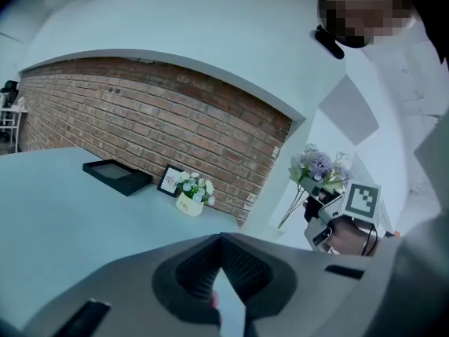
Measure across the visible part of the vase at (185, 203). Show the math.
Actual size: about 12.2 cm
Edge pixels: (177, 199), (201, 211)
Size in the image = sqrt((201 - 177)^2 + (211 - 199)^2) = 27 px
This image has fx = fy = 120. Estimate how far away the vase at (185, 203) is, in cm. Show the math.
Distance from the camera = focal length * actual size / size in the image = 120 * 12.2 / 27 = 54.2 cm
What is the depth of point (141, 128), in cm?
57.2
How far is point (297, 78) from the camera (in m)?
0.450
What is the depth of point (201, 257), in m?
0.070
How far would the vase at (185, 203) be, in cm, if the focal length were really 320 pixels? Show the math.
Distance from the camera = focal length * actual size / size in the image = 320 * 12.2 / 27 = 144.6 cm
